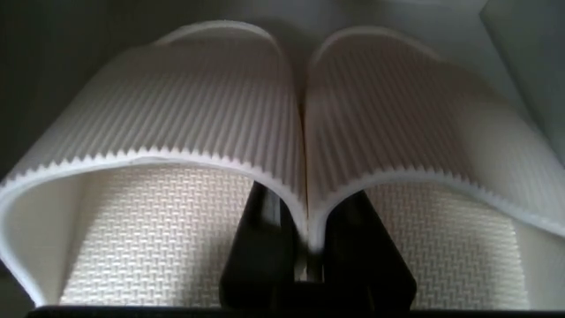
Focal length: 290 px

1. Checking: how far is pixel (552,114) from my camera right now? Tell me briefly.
The scene depth at pixel (552,114) is 21.2 cm.
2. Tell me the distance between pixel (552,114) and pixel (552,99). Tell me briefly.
Straight-line distance, pixel (552,114) to pixel (552,99): 1.1 cm.
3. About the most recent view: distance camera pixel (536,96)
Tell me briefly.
Pixel (536,96) is at a depth of 22.5 cm.
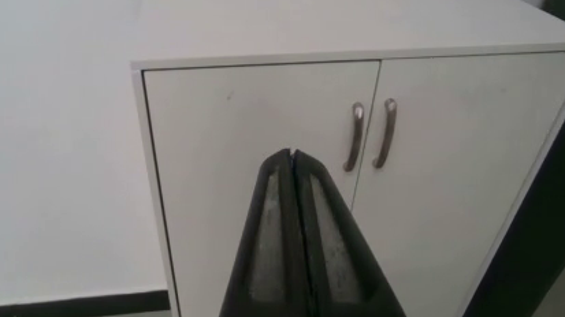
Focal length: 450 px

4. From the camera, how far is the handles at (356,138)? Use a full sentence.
The handles at (356,138) lie at roughly 50.0 cm from the camera.
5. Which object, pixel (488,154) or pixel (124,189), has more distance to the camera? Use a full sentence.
In terms of distance to the camera, between pixel (488,154) and pixel (124,189) the larger belongs to pixel (124,189).
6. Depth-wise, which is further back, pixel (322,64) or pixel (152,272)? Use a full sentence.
Of pixel (322,64) and pixel (152,272), the one sitting further away is pixel (152,272).
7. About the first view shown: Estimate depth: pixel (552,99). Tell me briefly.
Looking through the camera, pixel (552,99) is about 21.1 cm away.
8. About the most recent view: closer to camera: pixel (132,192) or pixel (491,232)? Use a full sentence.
Between pixel (132,192) and pixel (491,232), the one more in the foreground is pixel (491,232).
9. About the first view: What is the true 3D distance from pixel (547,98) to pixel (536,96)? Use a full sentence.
Taking depth into account, pixel (547,98) and pixel (536,96) are 1.0 cm apart.
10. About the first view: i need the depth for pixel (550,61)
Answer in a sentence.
The distance between the camera and pixel (550,61) comes out to 21.1 cm.
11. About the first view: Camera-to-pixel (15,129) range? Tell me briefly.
Pixel (15,129) has a depth from the camera of 20.0 cm.
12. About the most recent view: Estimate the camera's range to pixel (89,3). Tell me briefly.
The z-distance from the camera to pixel (89,3) is 62.6 cm.
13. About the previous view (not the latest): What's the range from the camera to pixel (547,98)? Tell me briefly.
Pixel (547,98) appears at a camera distance of 21.5 cm.
